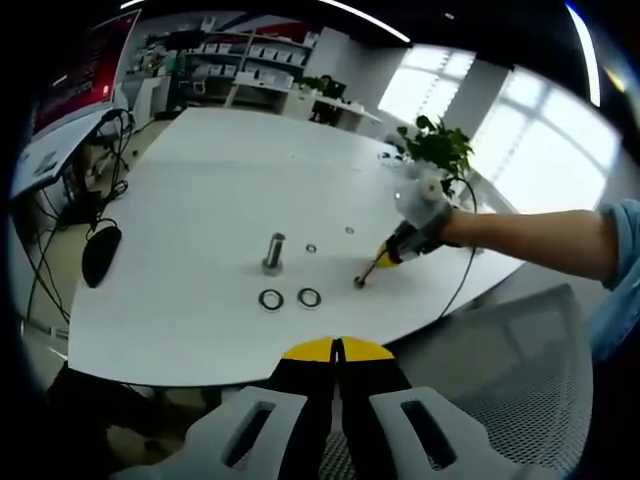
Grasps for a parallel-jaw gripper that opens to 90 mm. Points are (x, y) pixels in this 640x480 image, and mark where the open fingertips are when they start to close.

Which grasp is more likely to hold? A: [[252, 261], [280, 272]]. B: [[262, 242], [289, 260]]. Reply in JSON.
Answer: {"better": "B", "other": "misses"}

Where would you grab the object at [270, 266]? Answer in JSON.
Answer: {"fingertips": [[258, 257], [290, 246]]}

